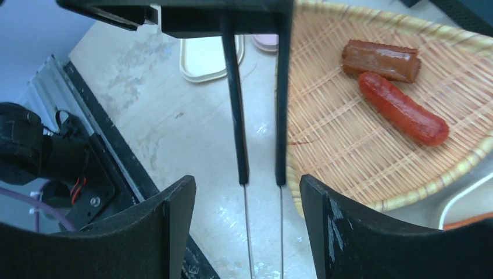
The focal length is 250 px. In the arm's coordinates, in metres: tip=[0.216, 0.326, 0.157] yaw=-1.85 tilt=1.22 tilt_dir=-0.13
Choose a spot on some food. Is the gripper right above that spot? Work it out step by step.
Food: pixel (421, 125)
Going straight down, the gripper lands at: (299, 212)
Error right in the picture ≈ 0.119 m
Error up in the picture ≈ 0.062 m
Picture right, in the arm's axes = (cos(yaw), sin(yaw)) = (cos(-1.85), sin(-1.85)) = (-0.276, -0.961)
Picture up, in the arm's axes = (-sin(yaw), cos(yaw)) = (0.961, -0.276)
Move = error right · picture right + error up · picture up = 0.119 · (-0.276, -0.961) + 0.062 · (0.961, -0.276) = (0.027, -0.131) m
Target = tip + move = (0.216, 0.326) + (0.027, -0.131) = (0.243, 0.195) m
Length of the move = √(0.027² + (-0.131)²) = 0.134 m
Lined up (within 0.02 m)? 0.134 ≥ 0.02, so no
